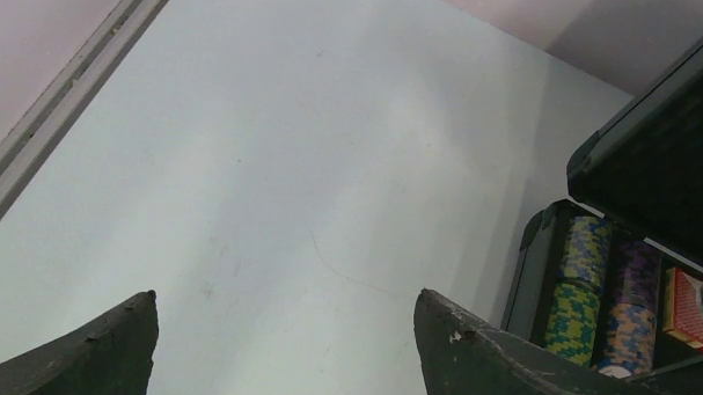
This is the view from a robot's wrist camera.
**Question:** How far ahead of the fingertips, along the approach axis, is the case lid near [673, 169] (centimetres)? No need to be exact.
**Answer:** 23 cm.

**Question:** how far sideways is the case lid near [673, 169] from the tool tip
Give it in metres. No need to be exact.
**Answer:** 0.32 m right.

